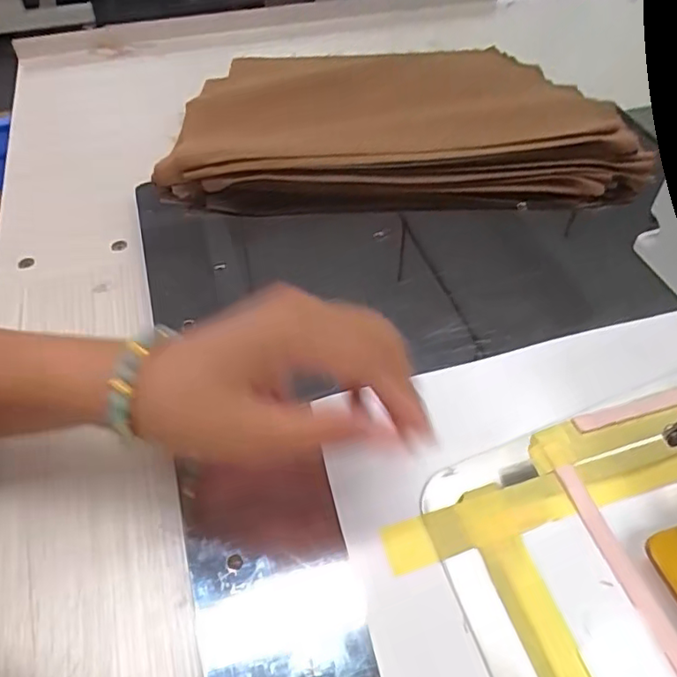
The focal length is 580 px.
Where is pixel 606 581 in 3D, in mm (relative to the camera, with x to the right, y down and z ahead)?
(127, 115, 278)

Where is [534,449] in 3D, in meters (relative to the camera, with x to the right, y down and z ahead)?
(0.108, 0.061, 0.321)

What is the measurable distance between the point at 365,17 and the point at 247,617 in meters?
0.742

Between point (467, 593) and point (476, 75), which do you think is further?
point (476, 75)

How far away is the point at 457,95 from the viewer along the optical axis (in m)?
0.573

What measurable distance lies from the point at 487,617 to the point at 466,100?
1.559ft

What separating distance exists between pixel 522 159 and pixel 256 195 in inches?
8.45

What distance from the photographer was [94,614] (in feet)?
0.920

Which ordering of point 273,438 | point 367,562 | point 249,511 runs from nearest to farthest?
1. point 273,438
2. point 367,562
3. point 249,511

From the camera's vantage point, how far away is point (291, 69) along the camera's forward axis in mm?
618

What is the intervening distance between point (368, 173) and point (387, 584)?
0.310 m

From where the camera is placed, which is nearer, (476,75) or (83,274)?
(83,274)

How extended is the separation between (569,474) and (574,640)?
0.082m

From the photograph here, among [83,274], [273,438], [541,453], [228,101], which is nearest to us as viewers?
[273,438]

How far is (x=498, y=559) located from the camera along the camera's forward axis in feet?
0.928

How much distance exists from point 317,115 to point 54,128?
0.387 metres

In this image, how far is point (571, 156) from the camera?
18.44 inches

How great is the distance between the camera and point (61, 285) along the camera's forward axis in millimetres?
422

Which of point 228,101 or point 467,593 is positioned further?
point 228,101

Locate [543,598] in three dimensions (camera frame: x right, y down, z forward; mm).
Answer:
(95, 120, 271)

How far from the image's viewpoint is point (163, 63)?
26.60 inches

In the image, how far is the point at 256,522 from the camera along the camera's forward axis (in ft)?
1.228

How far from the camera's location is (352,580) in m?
0.275
